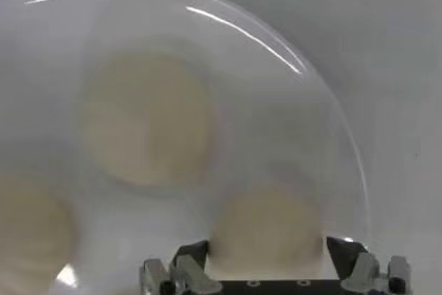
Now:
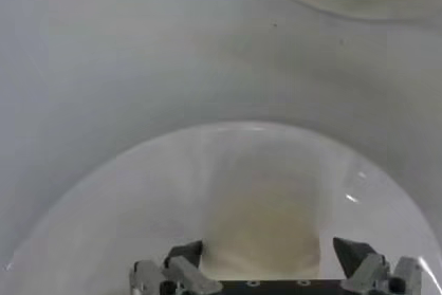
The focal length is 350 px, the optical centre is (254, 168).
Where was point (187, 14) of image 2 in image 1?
out of view
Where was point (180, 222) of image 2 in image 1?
[52, 94]
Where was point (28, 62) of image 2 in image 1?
out of view
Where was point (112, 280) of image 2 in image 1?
out of view
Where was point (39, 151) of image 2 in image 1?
out of view
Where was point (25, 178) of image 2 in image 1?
out of view
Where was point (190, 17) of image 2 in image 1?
out of view
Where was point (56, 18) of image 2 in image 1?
out of view
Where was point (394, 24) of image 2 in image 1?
out of view
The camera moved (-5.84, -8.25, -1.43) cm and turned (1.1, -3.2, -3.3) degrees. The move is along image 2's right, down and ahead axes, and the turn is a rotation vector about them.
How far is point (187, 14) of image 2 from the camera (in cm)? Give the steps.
Match in image 1: out of view, so can't triangulate
Estimated depth ~ 23.6 cm
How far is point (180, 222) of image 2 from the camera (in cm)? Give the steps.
Match in image 1: (52, 94)
Lens distortion: small
With the camera's turn undone = (52, 94) rotated by (-1.1, 3.2, 3.3) degrees = (82, 93)
Disparity in y = 93 - 222 = -129 px
Pixels from centre = 93 - 168 = -75 px
Depth = (focal length * move down - pixels from centre * move ahead) / disparity = (350 * (-8.25) - (-75) * (-1.43)) / (-129) = (-2887.5 - 107.25) / (-129) = -2994.75 / (-129) = 23.2 cm
